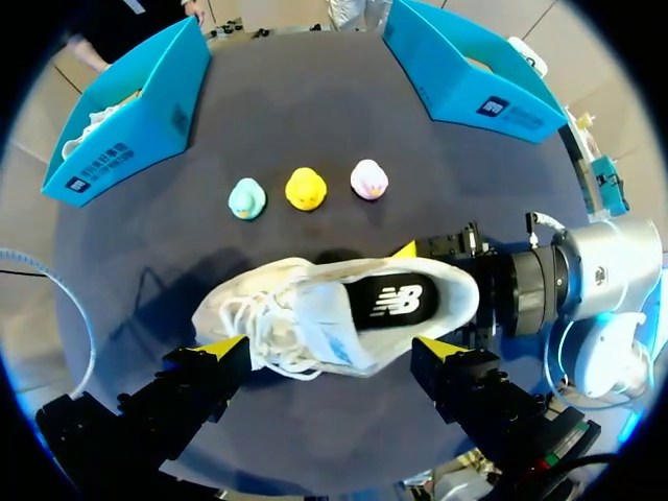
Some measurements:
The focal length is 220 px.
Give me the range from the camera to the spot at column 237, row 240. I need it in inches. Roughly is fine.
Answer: roughly 10 inches
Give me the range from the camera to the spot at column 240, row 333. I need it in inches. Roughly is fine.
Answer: roughly 7 inches
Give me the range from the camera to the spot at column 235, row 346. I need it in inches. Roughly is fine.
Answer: roughly 4 inches
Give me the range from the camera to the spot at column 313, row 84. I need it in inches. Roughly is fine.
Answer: roughly 11 inches
